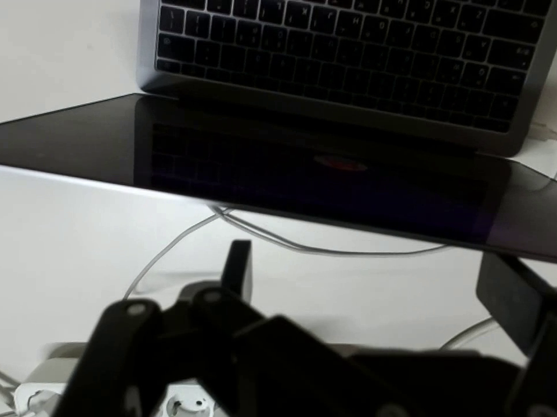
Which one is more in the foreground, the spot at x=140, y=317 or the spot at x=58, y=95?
The spot at x=140, y=317.

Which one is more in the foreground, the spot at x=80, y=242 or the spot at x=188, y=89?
The spot at x=188, y=89.

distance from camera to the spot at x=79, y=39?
32.8 cm.

